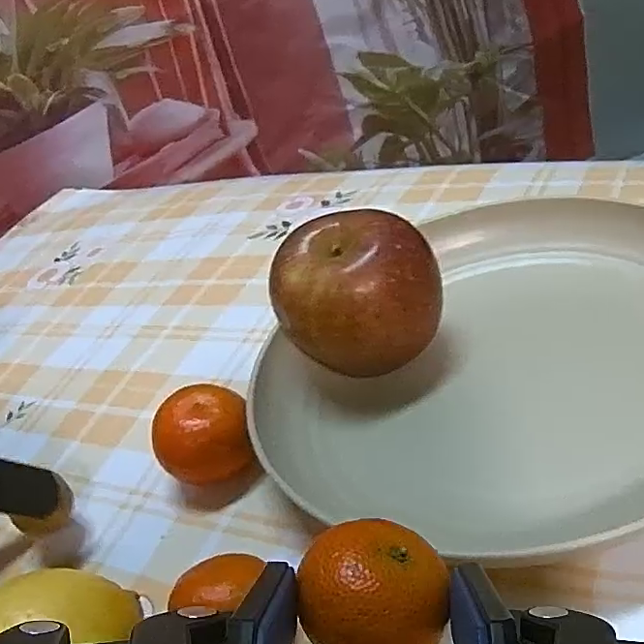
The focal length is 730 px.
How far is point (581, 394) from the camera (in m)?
0.252
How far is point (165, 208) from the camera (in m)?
0.511
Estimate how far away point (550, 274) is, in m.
0.305
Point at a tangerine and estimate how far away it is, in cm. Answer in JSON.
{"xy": [371, 580], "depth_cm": 13.3}
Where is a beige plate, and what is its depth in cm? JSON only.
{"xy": [602, 366], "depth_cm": 25.9}
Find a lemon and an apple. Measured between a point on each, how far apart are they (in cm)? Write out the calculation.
Lemon: at (97, 611), depth ≈ 19.2 cm
Apple: at (355, 288), depth ≈ 25.2 cm
Difference in the image plane ≈ 12.5 cm
Depth difference = 25.2 − 19.2 = 6.0 cm
Total distance = √(difference in the image plane² + depth difference²) = √(12.5² + 6.0²) = 13.9 cm
